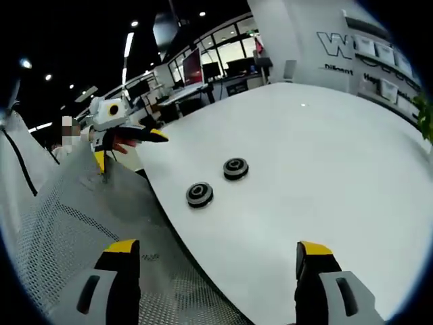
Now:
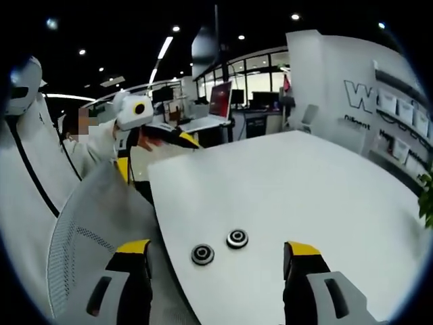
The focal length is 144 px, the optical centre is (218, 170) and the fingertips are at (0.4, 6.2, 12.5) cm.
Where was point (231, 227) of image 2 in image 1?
[226, 160]
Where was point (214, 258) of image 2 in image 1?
[212, 195]
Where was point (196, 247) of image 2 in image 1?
[190, 188]
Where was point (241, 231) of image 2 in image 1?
[238, 159]
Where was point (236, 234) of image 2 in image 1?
[233, 163]
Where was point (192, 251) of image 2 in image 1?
[186, 193]
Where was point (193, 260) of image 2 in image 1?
[189, 202]
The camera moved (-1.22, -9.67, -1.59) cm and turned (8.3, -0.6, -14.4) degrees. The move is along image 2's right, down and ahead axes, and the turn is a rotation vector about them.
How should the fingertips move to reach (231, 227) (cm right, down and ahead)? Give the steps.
In image 1: (226, 160)
Lens distortion: too large to triangulate
Depth by eye ≈ 30.4 cm
Right of the camera ≈ 2.8 cm
Down from the camera ≈ 12.8 cm
Offset = (right, down, depth) - fingertips = (2.8, 12.8, 30.4) - (0.4, 6.2, 12.5) = (2.4, 6.6, 17.9) cm
If I closed now, would that point be between the fingertips? no
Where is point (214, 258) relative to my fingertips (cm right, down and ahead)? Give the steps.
In image 1: (212, 195)
Lens distortion: too large to triangulate
Depth by eye ≈ 23.9 cm
Right of the camera ≈ -0.8 cm
Down from the camera ≈ 16.9 cm
Offset = (right, down, depth) - fingertips = (-0.8, 16.9, 23.9) - (0.4, 6.2, 12.5) = (-1.2, 10.7, 11.4) cm
If I closed now, would that point be between the fingertips? no
